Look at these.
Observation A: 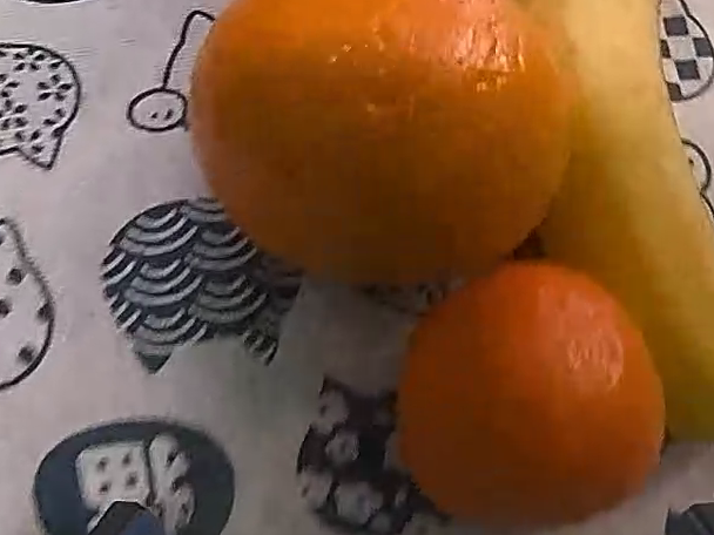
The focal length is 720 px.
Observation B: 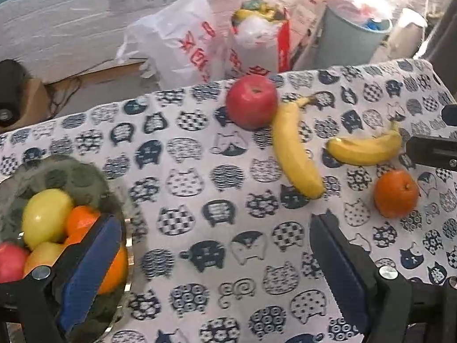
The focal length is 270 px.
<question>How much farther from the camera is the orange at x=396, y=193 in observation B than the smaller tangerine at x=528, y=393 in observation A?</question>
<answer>16.5 cm</answer>
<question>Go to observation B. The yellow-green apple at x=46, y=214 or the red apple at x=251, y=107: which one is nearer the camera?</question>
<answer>The yellow-green apple</answer>
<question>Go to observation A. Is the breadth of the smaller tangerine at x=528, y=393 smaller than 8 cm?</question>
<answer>Yes</answer>
